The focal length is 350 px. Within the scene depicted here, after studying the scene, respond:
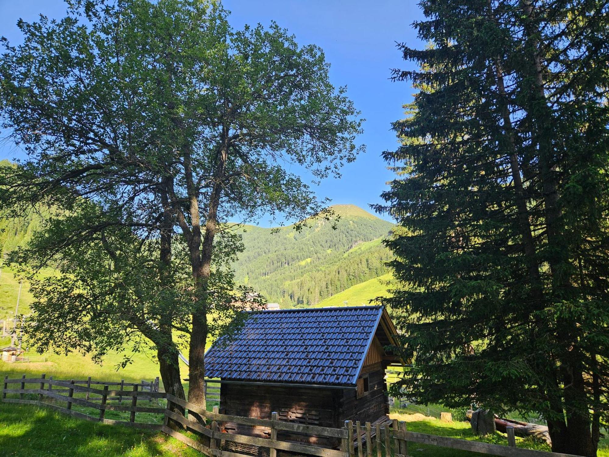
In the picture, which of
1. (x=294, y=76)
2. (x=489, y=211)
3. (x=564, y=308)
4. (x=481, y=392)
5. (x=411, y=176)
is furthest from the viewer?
(x=411, y=176)

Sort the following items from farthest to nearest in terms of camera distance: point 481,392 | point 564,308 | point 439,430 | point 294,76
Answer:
1. point 439,430
2. point 294,76
3. point 481,392
4. point 564,308

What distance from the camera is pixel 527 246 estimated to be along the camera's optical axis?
1095cm

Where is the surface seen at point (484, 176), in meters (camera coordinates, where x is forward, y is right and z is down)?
(12.18, 6.33, -1.83)

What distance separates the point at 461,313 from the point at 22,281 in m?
17.1

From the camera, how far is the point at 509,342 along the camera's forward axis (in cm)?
1020

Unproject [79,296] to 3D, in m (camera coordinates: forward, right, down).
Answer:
(12.91, -8.43, 2.54)

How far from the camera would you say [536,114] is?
9656 millimetres

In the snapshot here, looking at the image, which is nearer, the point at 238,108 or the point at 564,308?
the point at 564,308

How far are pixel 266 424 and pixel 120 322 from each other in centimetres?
543

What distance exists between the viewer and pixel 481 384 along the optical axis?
32.0ft

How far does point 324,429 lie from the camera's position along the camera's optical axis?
9164mm

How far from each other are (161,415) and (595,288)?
22328mm

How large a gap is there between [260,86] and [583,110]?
33.1 ft

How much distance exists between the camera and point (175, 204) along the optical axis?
563 inches

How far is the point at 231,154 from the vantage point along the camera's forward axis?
15.9 m

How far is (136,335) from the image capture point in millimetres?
11852

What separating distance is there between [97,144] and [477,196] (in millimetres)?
13654

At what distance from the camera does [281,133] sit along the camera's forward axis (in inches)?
556

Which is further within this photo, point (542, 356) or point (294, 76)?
point (294, 76)

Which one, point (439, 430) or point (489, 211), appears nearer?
point (489, 211)

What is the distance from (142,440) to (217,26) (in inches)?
602

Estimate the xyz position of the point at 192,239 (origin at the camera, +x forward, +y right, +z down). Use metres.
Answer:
(13.84, -4.47, 0.45)
